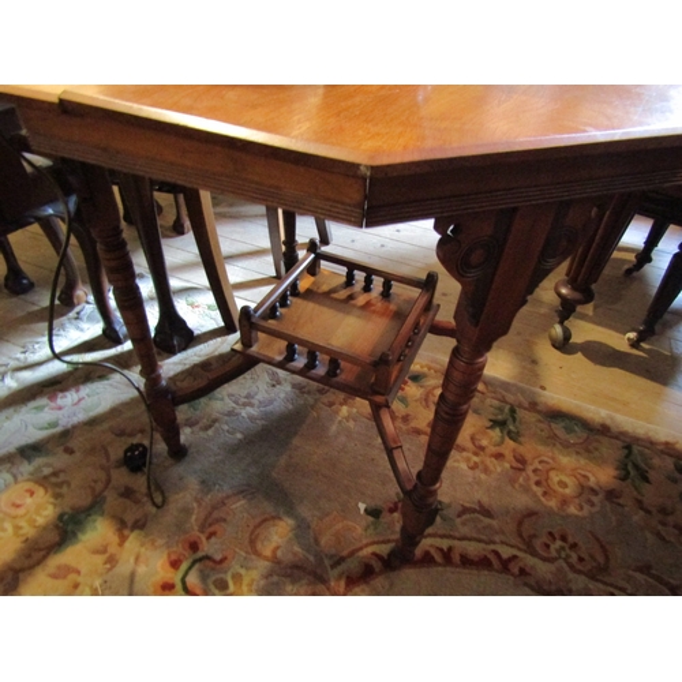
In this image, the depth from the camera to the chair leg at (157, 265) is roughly 4.8 feet.
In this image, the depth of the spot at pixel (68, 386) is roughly 4.9 feet.
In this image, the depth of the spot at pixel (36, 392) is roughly 4.8 feet.
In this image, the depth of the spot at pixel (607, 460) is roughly 4.5 feet.
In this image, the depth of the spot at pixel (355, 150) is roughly 2.2 feet.
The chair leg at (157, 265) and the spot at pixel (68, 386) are 1.2 feet apart.
